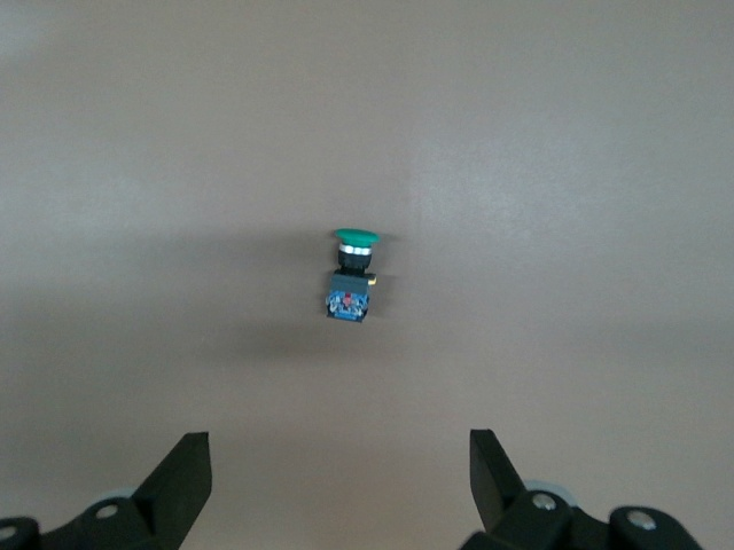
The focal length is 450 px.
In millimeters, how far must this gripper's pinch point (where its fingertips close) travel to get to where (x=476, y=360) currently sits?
271

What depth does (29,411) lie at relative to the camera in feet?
1.488

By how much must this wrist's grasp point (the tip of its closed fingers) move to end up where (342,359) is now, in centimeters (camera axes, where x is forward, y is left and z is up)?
(25.7, 1.5, -1.8)

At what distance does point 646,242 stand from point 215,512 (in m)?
0.491

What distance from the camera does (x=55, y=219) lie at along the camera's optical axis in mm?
423

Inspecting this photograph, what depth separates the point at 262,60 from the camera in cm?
38.9

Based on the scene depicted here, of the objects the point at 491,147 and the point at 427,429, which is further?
the point at 427,429

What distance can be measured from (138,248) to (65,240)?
74mm

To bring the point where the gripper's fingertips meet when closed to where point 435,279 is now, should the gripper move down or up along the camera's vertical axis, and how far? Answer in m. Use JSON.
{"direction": "up", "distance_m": 0.058}

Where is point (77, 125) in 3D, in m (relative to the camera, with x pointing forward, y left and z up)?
(0.409, 0.272, 0.141)

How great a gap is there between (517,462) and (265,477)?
0.816ft

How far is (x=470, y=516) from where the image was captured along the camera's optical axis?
433 mm

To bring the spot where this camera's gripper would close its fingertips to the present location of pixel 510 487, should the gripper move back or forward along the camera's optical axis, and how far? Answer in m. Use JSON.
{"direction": "back", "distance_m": 0.049}

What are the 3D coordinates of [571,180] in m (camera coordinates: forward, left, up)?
(0.383, -0.175, 0.084)

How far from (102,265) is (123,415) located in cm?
15.4

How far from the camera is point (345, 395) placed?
16.77 inches

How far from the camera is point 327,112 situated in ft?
1.281

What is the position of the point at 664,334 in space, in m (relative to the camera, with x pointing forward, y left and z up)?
(0.395, -0.265, -0.051)

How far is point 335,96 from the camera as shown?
0.388 m

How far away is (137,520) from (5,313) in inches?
18.20

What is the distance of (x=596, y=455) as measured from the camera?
0.415 meters

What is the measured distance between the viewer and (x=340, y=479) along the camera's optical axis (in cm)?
43.8

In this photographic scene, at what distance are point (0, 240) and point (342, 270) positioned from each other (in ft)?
1.118

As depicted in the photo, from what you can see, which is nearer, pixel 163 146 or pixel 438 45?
pixel 438 45
